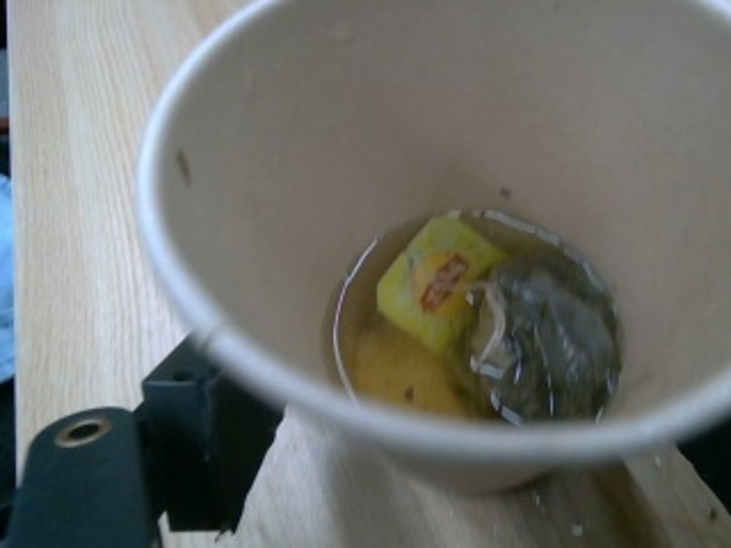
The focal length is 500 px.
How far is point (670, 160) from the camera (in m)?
0.073
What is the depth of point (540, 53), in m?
0.081
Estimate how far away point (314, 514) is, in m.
0.109
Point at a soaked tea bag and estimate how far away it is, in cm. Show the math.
Location: (542, 341)
Opposite edges: (535, 254), (550, 416)
Size in pixels = √((550 − 535)² + (416 − 254)²) = 163 px
Real size ≈ 3.2 cm
Distance from the camera = focal length × real size / size in pixels = 500 × 3.2 / 163 = 9.8 cm
